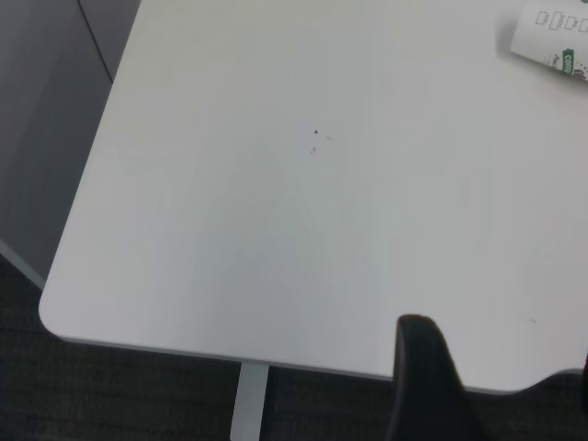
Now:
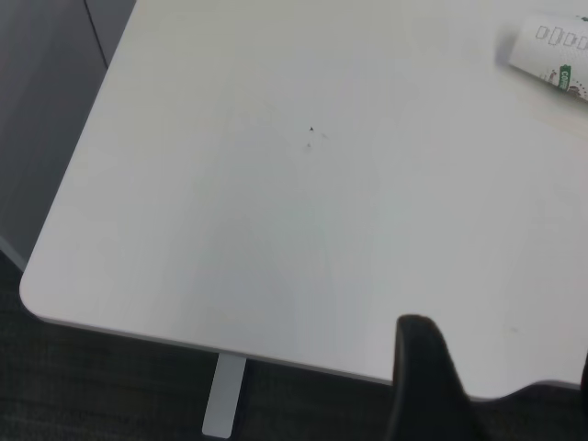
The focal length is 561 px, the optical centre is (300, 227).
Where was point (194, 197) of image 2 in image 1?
[203, 207]
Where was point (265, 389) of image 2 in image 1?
[289, 393]
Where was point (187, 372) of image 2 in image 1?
[212, 380]
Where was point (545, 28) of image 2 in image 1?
[544, 14]
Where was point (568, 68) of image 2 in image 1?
[571, 52]
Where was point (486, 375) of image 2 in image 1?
[507, 367]
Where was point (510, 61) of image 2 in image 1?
[511, 49]
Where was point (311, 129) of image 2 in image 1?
[316, 131]
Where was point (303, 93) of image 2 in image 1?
[305, 96]
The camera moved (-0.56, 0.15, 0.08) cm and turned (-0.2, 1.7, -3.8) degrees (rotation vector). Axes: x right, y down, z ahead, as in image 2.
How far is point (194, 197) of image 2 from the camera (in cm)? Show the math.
Same point in image 1: (203, 207)
Lens distortion: small
Without the rotation = (203, 207) rotated by (0.2, -1.7, 3.8) degrees = (187, 198)
Parallax in x = 187 - 194 = -7 px, too small to triangulate
Depth by eye ≈ 53.5 cm
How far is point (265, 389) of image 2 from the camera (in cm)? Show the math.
Same point in image 1: (289, 393)
Lens distortion: small
Without the rotation = (289, 393) rotated by (0.2, -1.7, 3.8) degrees = (261, 389)
Parallax in x = 261 - 265 = -4 px, too small to triangulate
Depth by eye ≈ 114.0 cm
